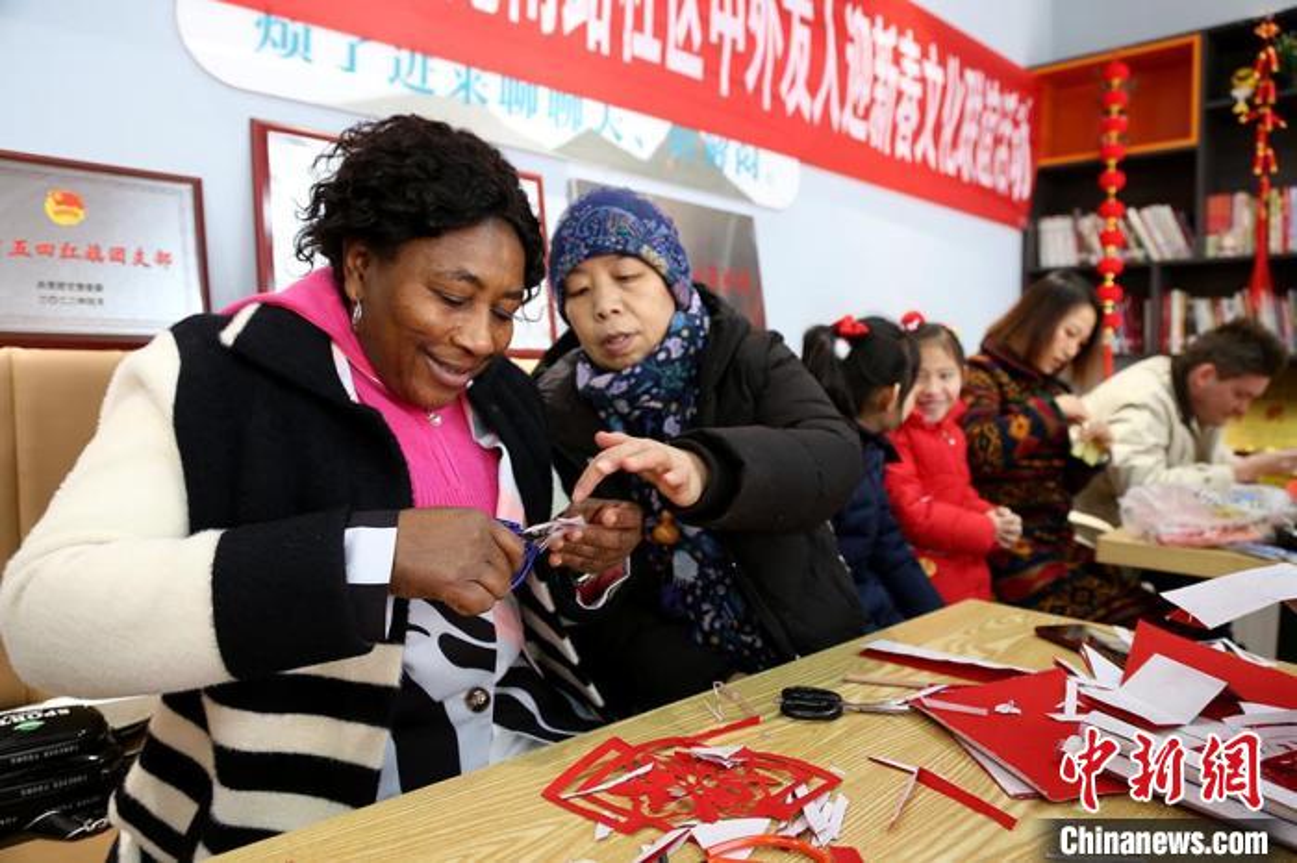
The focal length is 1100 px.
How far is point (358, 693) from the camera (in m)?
1.062
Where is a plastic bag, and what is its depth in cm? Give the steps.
Position in the image: (1203, 513)
Edge pixels: (1121, 515), (1290, 512)
Apparent size = √((1290 - 1121)² + (515 - 512)²) = 169 px
True size ≈ 30.6 cm
Depth = focal length × true size / apparent size = 1100 × 30.6 / 169 = 199.2 cm
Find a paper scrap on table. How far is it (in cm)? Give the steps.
Position in the image: (938, 654)
Edge pixels: (866, 643), (1031, 671)
Apparent size = √((1031 - 866)² + (671 - 643)²) = 167 px
True size ≈ 18.8 cm
Depth = focal length × true size / apparent size = 1100 × 18.8 / 167 = 123.8 cm
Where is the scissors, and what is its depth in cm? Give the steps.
Position in the image: (829, 704)
Edge pixels: (779, 700), (908, 708)
Apparent size = √((908 - 779)² + (708 - 700)²) = 129 px
True size ≈ 12.8 cm
Depth = focal length × true size / apparent size = 1100 × 12.8 / 129 = 109.1 cm
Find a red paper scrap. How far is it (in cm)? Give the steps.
Position in the image: (682, 784)
Edge pixels: (545, 787), (838, 780)
Apparent size = √((838 - 545)² + (787 - 780)²) = 293 px
True size ≈ 25.1 cm
Depth = focal length × true size / apparent size = 1100 × 25.1 / 293 = 94.2 cm
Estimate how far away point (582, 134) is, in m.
2.253
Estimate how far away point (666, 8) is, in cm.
238.5
